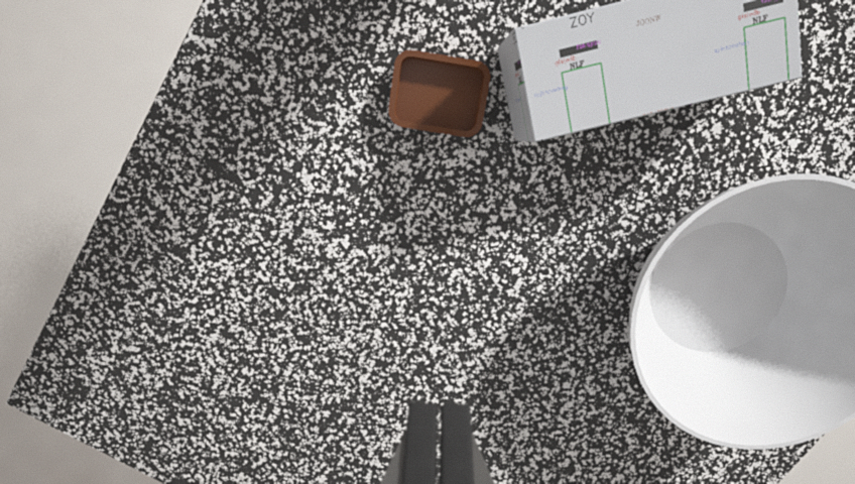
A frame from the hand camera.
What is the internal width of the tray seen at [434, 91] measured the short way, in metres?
~0.047 m

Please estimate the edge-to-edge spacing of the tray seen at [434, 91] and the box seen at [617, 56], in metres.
~0.011 m

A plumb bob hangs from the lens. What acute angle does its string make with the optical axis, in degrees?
~13 deg

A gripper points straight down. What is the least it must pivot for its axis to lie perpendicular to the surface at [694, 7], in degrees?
~0 deg

